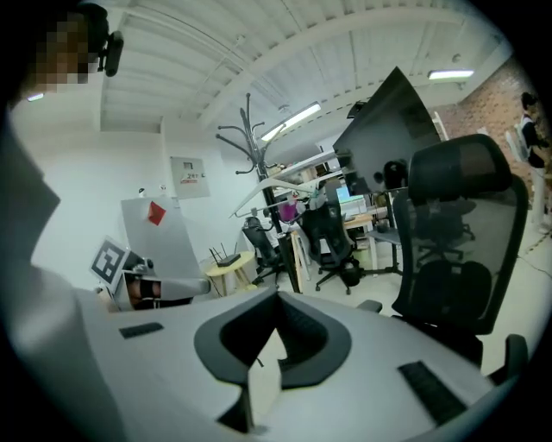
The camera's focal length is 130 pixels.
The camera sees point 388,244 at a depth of 1.8 m.
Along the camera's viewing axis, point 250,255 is 1.5 m out.
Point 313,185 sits 1.1 m from the camera.
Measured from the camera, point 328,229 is 1.3 m away.
